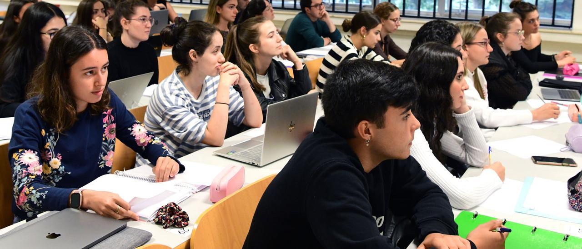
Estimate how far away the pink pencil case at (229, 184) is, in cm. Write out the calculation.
Edge pixels: (209, 191), (244, 171)
Actual span ≈ 12.9 cm
Apparent span = √((244 - 209)² + (191 - 171)²) = 40 px
Focal length ≈ 550 px
Depth = focal length × actual span / apparent span = 550 × 12.9 / 40 = 177.4 cm
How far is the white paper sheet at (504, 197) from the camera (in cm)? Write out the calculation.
Edge pixels: (509, 178), (499, 211)
Actual span ≈ 11.2 cm
Apparent span = √((509 - 499)² + (211 - 178)²) = 34 px
Depth = focal length × actual span / apparent span = 550 × 11.2 / 34 = 181.2 cm
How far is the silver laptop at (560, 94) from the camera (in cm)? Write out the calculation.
Edge pixels: (540, 93), (580, 96)
Actual span ≈ 25.4 cm
Apparent span = √((580 - 540)² + (96 - 93)²) = 40 px
Depth = focal length × actual span / apparent span = 550 × 25.4 / 40 = 349.2 cm
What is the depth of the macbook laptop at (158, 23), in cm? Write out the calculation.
Edge pixels: (158, 10), (158, 34)
Actual span ≈ 23.2 cm
Apparent span = 34 - 10 = 24 px
Depth = focal length × actual span / apparent span = 550 × 23.2 / 24 = 531.7 cm
